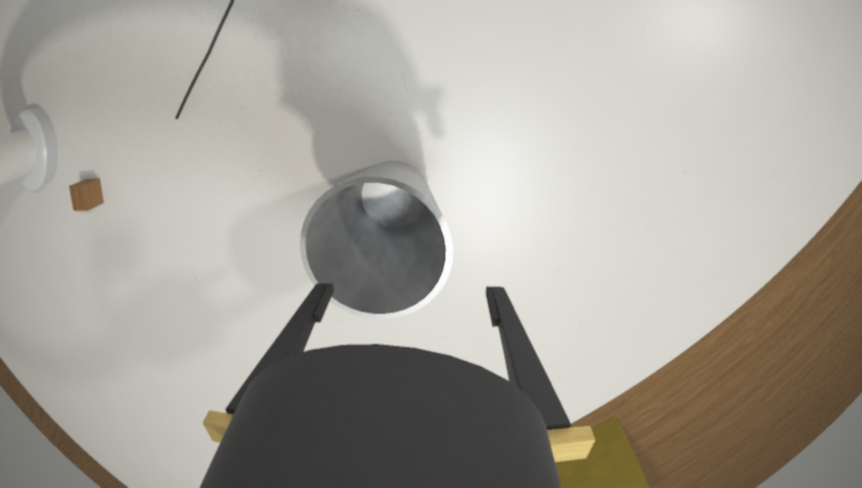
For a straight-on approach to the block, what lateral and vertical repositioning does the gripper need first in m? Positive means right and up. [-0.316, 0.020]
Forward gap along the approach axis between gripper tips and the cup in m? 0.103
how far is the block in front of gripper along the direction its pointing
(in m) 0.110
